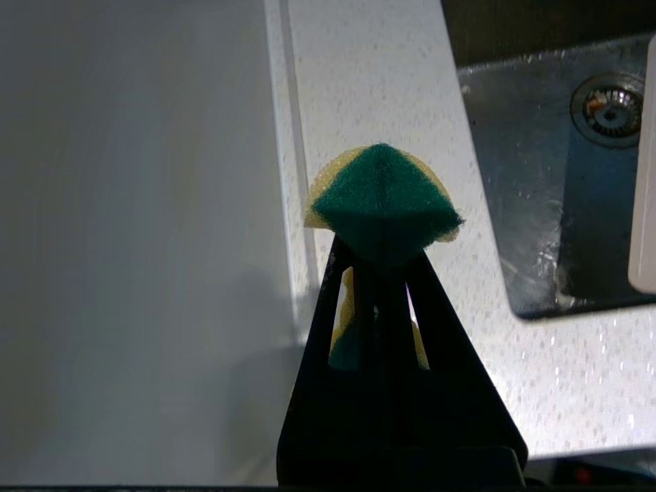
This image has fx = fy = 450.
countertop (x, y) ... x=581, y=369
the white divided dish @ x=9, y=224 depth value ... can't see any white divided dish
